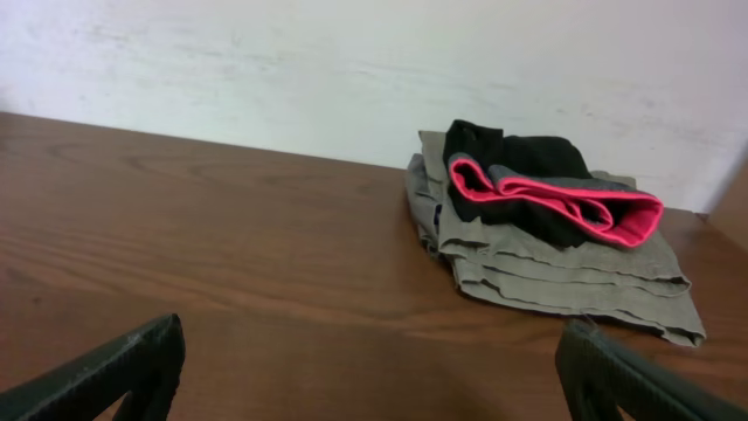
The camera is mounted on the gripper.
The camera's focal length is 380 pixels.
- fingertip plane to the black cloth at column 539, row 156: 367 mm
- required lateral move for the black cloth at column 539, row 156: right
